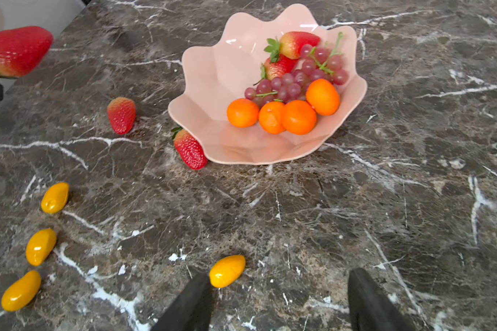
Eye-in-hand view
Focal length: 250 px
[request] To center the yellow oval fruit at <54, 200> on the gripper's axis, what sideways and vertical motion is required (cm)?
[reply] The gripper should go 30.1 cm left and 12.6 cm down.
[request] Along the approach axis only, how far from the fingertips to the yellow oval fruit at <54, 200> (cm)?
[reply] Around 20.1 cm forward.
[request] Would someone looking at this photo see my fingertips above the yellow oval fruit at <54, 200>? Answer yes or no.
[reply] No.
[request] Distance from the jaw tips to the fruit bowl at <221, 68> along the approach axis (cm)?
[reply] 32.3 cm or so.
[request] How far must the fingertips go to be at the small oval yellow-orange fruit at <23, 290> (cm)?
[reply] Roughly 36.0 cm.
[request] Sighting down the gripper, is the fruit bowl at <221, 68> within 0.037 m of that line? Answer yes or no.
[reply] No.
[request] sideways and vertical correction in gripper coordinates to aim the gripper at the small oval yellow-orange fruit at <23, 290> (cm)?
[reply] Move 29.1 cm left and 17.7 cm down.
